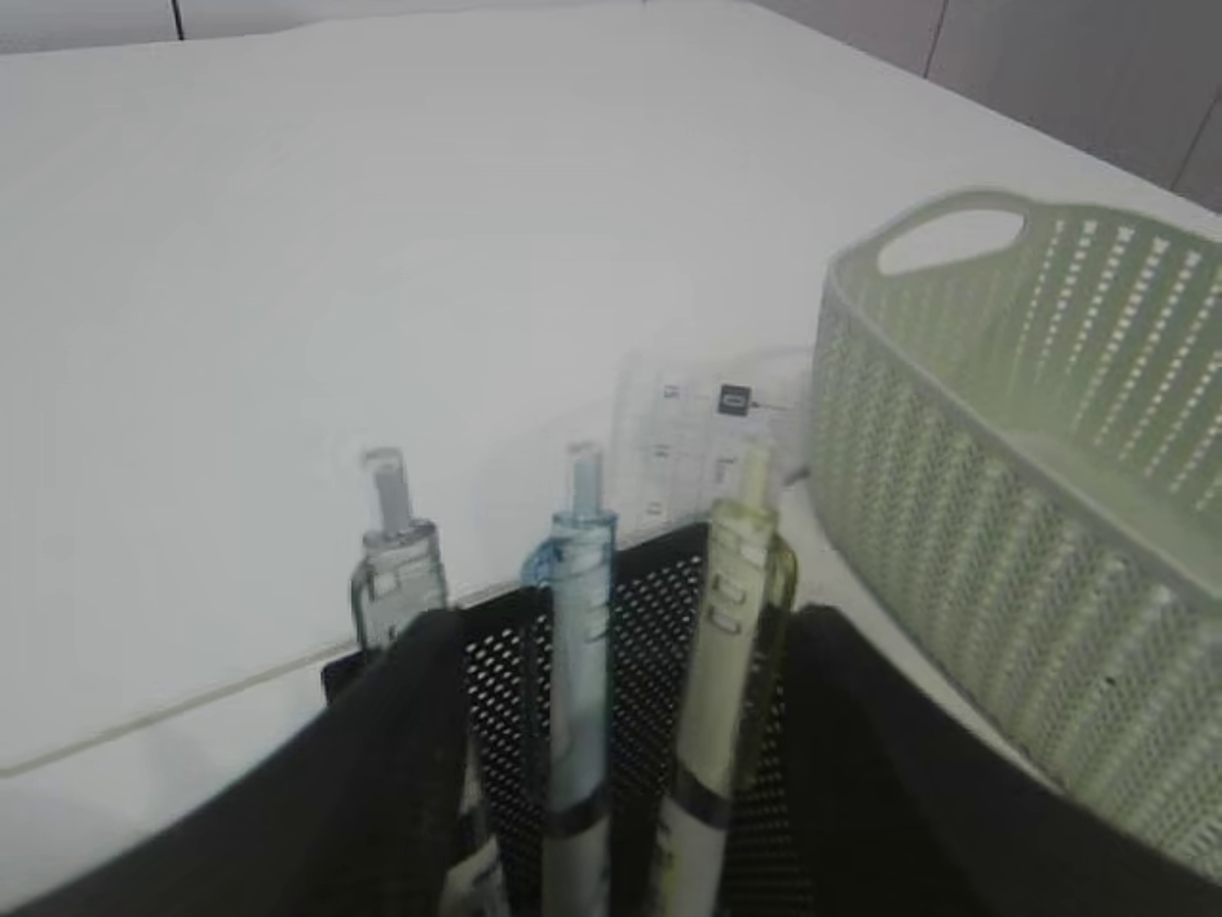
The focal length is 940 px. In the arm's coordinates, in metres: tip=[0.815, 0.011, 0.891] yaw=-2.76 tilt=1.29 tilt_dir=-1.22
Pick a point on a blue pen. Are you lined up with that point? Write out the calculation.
Blue pen: pixel (579, 629)
Where the gripper would land, going straight down: (587, 895)
Offset right in the picture ≈ -0.006 m
Offset up in the picture ≈ 0.025 m
Picture right, in the arm's axes = (cos(yaw), sin(yaw)) = (cos(-2.76), sin(-2.76)) = (-0.928, -0.372)
Picture up, in the arm's axes = (-sin(yaw), cos(yaw)) = (0.372, -0.928)
Move = offset right × picture right + offset up × picture up = -0.006 × (-0.928, -0.372) + 0.025 × (0.372, -0.928) = (0.015, -0.021) m
New position = tip + move = (0.815, 0.011) + (0.015, -0.021) = (0.830, -0.010) m
Distance to move = √(0.015² + (-0.021)²) = 0.026 m
Lined up (within 0.02 m)? 0.026 ≥ 0.02, so no
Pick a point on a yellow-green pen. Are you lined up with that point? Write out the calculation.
Yellow-green pen: pixel (739, 595)
Where the gripper would land, going straight down: (587, 895)
Offset right in the picture ≈ 0.019 m
Offset up in the picture ≈ 0.025 m
Picture right, in the arm's axes = (cos(yaw), sin(yaw)) = (cos(-2.76), sin(-2.76)) = (-0.928, -0.372)
Picture up, in the arm's axes = (-sin(yaw), cos(yaw)) = (0.372, -0.928)
Move = offset right × picture right + offset up × picture up = 0.019 × (-0.928, -0.372) + 0.025 × (0.372, -0.928) = (-0.008, -0.030) m
New position = tip + move = (0.815, 0.011) + (-0.008, -0.030) = (0.807, -0.019) m
Distance to move = √((-0.008)² + (-0.030)²) = 0.031 m
Lined up (within 0.02 m)? 0.031 ≥ 0.02, so no
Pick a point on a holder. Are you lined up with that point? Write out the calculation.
Holder: pixel (657, 610)
Where the gripper would land, going straight down: (587, 895)
Offset right in the picture ≈ 0.009 m
Offset up in the picture ≈ 0.038 m
Picture right, in the arm's axes = (cos(yaw), sin(yaw)) = (cos(-2.76), sin(-2.76)) = (-0.928, -0.372)
Picture up, in the arm's axes = (-sin(yaw), cos(yaw)) = (0.372, -0.928)
Move = offset right × picture right + offset up × picture up = 0.009 × (-0.928, -0.372) + 0.038 × (0.372, -0.928) = (0.006, -0.039) m
New position = tip + move = (0.815, 0.011) + (0.006, -0.039) = (0.821, -0.028) m
Distance to move = √(0.006² + (-0.039)²) = 0.039 m
Lined up (within 0.02 m)? 0.039 ≥ 0.02, so no
